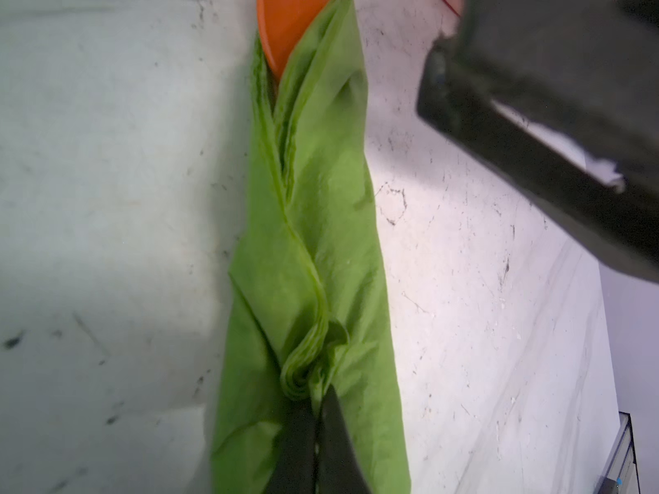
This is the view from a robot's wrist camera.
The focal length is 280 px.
(1) how far is it the spot at (59,150) to the spot at (41,24)
Answer in cm. Return JSON.
Solution: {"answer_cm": 2.9}
(2) how far away is the spot at (151,239) from the camera in this shot
Answer in cm. Return JSON.
Solution: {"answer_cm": 7.4}
(3) distance the spot at (193,408) and the spot at (151,239)
Answer in cm. Return JSON.
Solution: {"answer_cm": 4.6}
(4) which is nearer, the spot at (568,339) or the spot at (193,408)
Return JSON.
Solution: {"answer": "spot at (193,408)"}
(5) Checking: how far is the spot at (393,199) from the spot at (568,339) in cm? Return JSON.
Solution: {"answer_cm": 32.6}
(6) How far is the spot at (393,199) from where the picture was taken in cm? Return JSON.
Solution: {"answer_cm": 14.2}
(7) Less than 3 cm from the camera: is that where the spot at (80,175) is? Return JSON.
Solution: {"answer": false}
(8) Can you tell how far the spot at (41,24) is from the camera in cm? Return JSON.
Solution: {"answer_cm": 6.3}
